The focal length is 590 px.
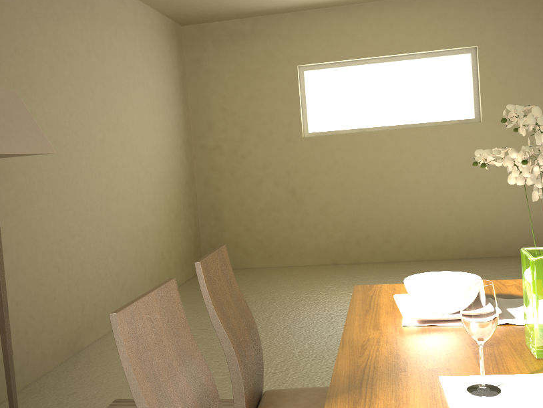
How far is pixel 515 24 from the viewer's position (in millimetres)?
6424

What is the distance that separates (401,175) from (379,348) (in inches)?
213

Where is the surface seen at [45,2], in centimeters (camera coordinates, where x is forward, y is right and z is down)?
(426, -162, -145)

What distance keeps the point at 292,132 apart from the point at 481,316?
5903 millimetres

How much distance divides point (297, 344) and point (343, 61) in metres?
3.81

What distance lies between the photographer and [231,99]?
711 cm

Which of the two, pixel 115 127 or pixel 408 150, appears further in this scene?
pixel 408 150

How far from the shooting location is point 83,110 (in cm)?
469

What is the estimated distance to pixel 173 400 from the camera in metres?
1.37

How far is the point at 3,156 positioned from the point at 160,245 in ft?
9.39

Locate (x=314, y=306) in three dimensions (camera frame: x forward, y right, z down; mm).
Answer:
(5216, 376, 894)

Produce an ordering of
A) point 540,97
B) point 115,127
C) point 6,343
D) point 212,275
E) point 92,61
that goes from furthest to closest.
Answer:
point 540,97 > point 115,127 > point 92,61 > point 6,343 > point 212,275

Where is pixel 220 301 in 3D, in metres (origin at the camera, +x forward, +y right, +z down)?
(1.92, -0.16, 0.32)

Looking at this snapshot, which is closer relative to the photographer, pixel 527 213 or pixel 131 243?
pixel 131 243

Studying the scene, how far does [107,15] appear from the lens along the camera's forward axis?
5200 mm

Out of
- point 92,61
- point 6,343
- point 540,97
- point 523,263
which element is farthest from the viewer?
point 540,97

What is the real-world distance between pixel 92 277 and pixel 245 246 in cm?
279

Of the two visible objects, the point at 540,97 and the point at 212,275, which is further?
the point at 540,97

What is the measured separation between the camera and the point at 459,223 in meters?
6.73

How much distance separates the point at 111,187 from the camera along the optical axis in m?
5.08

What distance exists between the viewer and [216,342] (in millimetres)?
4385

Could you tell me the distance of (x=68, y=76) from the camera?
4.50 m

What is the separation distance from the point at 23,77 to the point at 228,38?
3.50m
